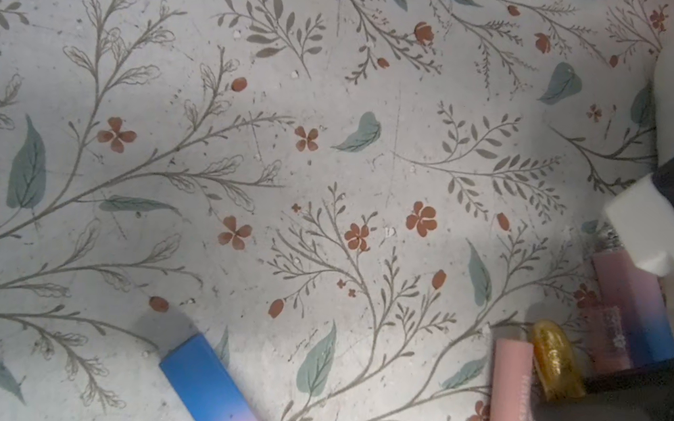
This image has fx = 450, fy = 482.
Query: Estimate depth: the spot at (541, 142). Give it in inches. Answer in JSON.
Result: {"answer_in": 10.3}
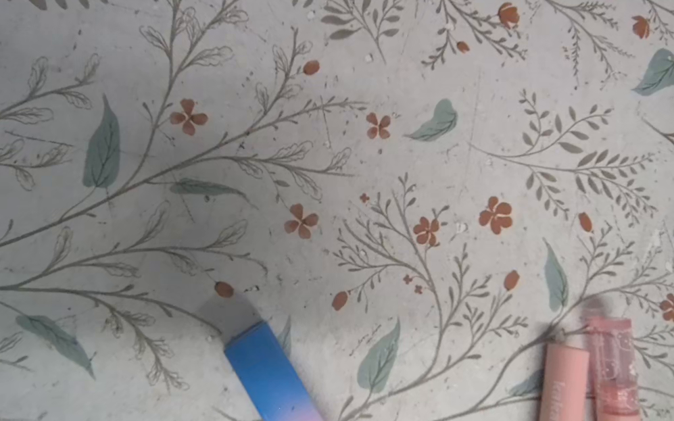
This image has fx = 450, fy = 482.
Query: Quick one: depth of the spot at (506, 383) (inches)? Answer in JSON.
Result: {"answer_in": 8.1}
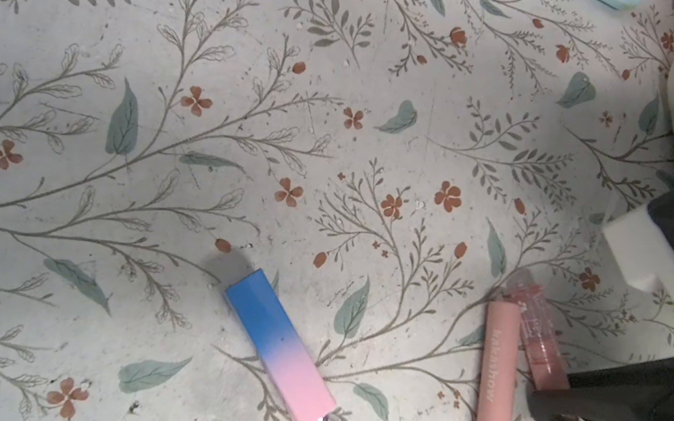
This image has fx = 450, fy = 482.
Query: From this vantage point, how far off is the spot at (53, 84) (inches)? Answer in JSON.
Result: {"answer_in": 8.1}
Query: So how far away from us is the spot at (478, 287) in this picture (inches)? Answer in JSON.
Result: {"answer_in": 10.1}
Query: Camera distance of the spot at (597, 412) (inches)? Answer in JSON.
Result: {"answer_in": 7.6}
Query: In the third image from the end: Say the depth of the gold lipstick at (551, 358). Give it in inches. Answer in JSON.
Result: {"answer_in": 8.7}
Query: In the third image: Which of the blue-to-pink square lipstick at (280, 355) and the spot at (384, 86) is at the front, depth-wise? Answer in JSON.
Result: {"answer": "blue-to-pink square lipstick at (280, 355)"}
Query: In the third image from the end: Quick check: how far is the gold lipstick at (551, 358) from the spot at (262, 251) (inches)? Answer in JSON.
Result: {"answer_in": 5.8}
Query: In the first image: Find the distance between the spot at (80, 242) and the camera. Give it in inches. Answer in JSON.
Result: {"answer_in": 6.9}
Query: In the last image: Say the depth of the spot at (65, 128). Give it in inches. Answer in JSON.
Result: {"answer_in": 8.0}
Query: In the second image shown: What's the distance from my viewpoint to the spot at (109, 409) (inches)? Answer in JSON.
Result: {"answer_in": 6.5}
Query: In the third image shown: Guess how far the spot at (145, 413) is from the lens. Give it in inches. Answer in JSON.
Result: {"answer_in": 7.5}
